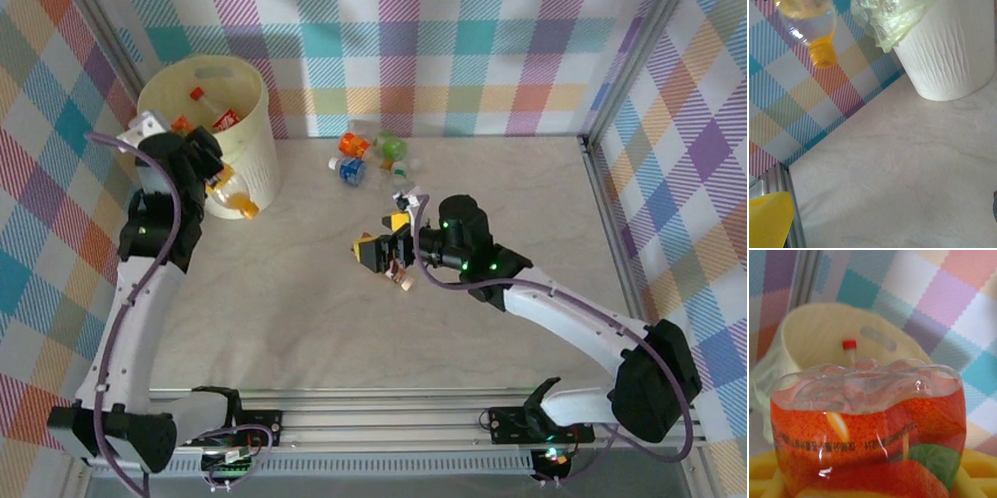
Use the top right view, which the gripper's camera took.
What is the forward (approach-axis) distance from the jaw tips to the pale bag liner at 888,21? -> Something like 371 millimetres.
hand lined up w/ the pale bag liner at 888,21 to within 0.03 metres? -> No
